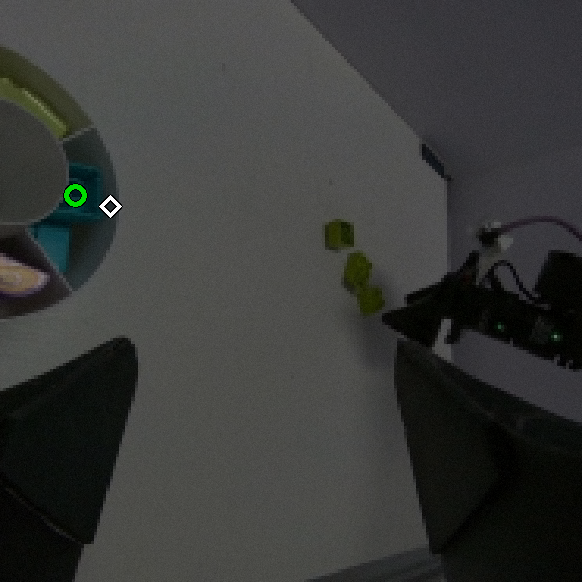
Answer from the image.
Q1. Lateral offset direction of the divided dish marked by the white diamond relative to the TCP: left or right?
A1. left

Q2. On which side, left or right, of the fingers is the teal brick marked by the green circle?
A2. left

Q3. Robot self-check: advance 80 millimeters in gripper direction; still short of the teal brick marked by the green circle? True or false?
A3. True

